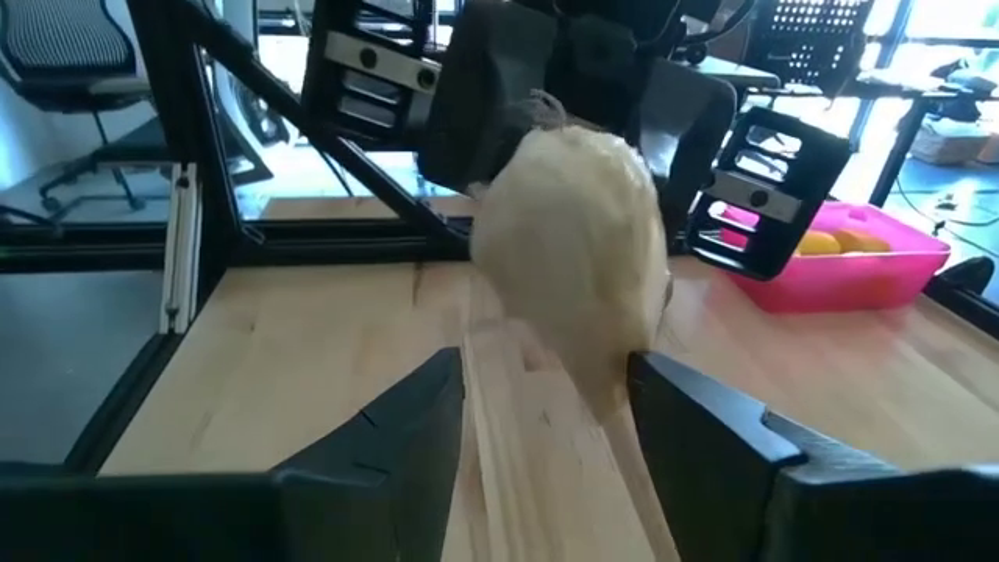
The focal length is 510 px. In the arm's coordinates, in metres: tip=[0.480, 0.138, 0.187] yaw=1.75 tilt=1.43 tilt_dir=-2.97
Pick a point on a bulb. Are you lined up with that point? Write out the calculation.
Bulb: at (570, 258)
Going straight down, the gripper lands: below the picture
Gap right in the picture ≈ 0.001 m
Gap up in the picture ≈ 0.007 m
Picture right, in the arm's axes = (cos(yaw), sin(yaw)) = (cos(1.75), sin(1.75)) = (-0.178, 0.984)
Picture up, in the arm's axes = (-sin(yaw), cos(yaw)) = (-0.984, -0.178)
Move = gap right × picture right + gap up × picture up = 0.001 × (-0.178, 0.984) + 0.007 × (-0.984, -0.178) = (-0.007, 0.000) m
Goal = tip + move = (0.480, 0.138) + (-0.007, 0.000) = (0.473, 0.138) m
Length of the move = √((-0.007)² + 0.000²) = 0.007 m
Lined up (within 0.02 m)? 0.007 < 0.02, so yes
